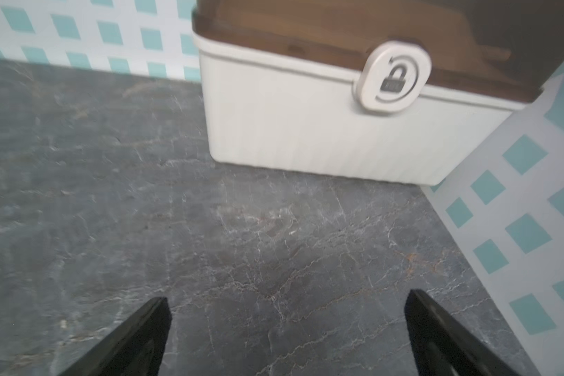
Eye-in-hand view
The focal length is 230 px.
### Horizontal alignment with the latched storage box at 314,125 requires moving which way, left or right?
right

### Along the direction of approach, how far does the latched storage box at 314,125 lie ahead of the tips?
approximately 17.2 cm

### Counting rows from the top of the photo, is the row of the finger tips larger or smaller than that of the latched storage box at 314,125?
larger

